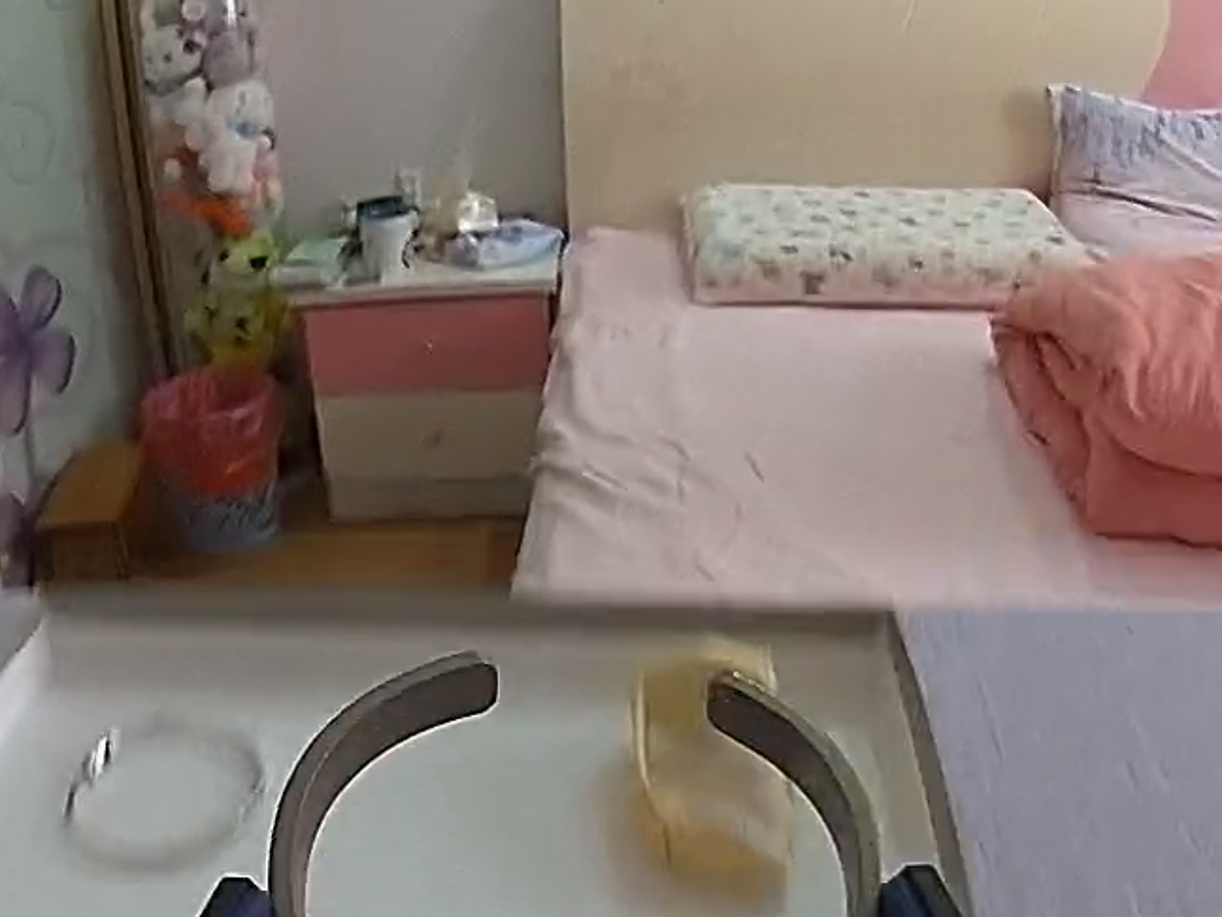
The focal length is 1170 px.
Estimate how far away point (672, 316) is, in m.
1.73
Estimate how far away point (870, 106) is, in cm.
198.3
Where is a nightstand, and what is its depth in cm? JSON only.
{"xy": [430, 365], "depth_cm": 199.2}
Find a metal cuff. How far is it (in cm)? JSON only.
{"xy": [451, 689], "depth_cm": 14.2}
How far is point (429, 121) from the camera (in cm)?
211.2
